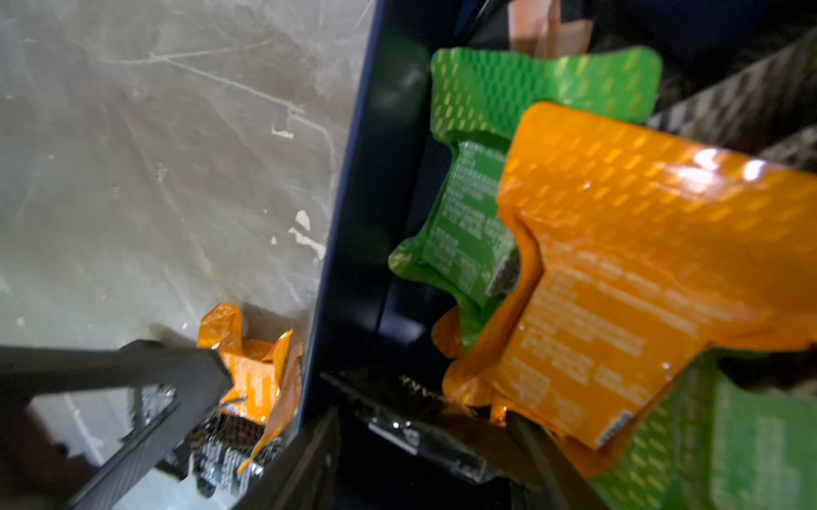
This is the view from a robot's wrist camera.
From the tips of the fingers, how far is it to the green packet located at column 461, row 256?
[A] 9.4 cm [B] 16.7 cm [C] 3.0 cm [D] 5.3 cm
[D] 5.3 cm
